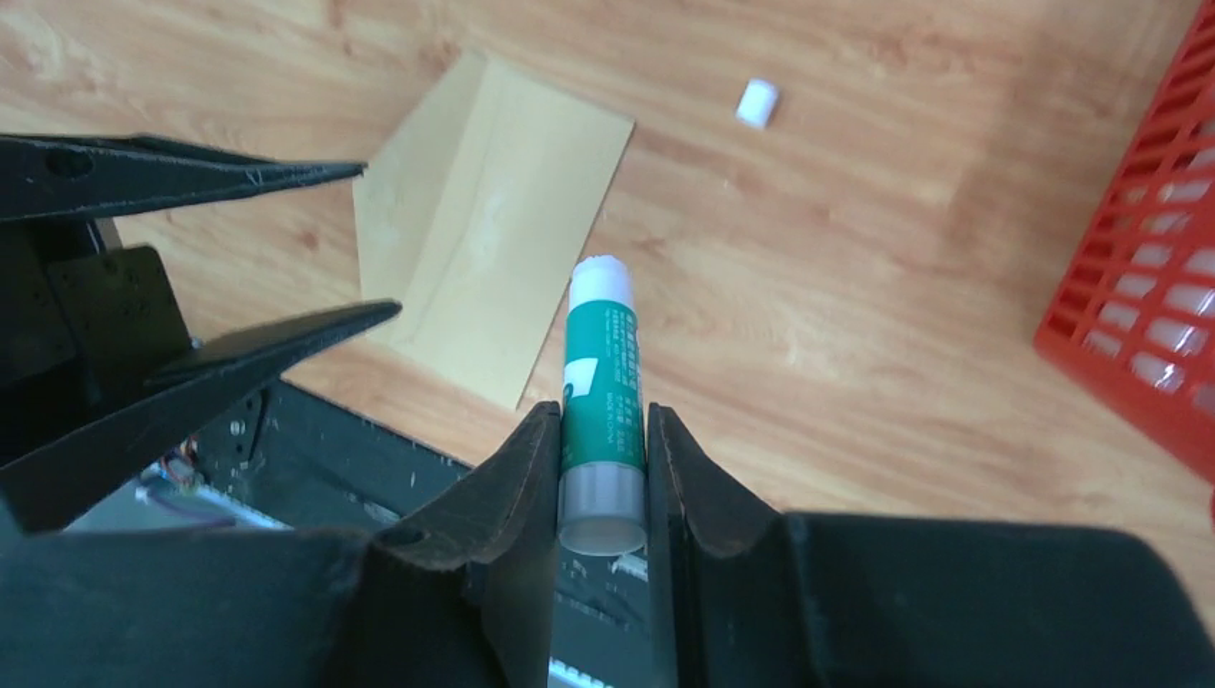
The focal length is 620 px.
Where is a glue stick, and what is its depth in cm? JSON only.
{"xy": [601, 505], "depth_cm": 11.7}
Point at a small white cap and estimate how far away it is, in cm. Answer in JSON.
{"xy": [761, 93], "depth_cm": 37.0}
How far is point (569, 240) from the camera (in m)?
0.426
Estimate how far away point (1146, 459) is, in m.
0.371
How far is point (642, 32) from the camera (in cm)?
39.5
